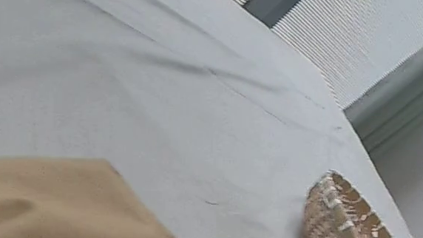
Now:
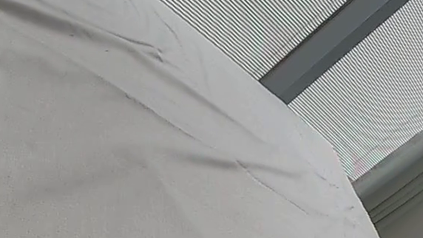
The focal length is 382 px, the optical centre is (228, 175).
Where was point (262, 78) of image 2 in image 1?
[244, 2]
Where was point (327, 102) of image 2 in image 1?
[313, 24]
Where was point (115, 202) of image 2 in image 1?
[64, 91]
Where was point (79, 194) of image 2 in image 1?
[25, 81]
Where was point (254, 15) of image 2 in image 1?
out of view
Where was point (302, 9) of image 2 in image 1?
out of view
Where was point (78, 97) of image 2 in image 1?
out of view
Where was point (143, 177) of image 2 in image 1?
[97, 71]
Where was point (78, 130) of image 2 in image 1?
[28, 27]
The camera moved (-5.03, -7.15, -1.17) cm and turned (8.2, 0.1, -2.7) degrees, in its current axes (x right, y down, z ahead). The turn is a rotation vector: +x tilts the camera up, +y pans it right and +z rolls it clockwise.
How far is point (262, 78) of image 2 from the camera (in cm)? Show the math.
In image 1: (244, 2)
Lens distortion: too large to triangulate
Depth by eye ≈ 153.1 cm
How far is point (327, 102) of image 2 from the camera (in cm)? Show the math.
In image 1: (313, 24)
Lens distortion: too large to triangulate
Depth by eye ≈ 155.2 cm
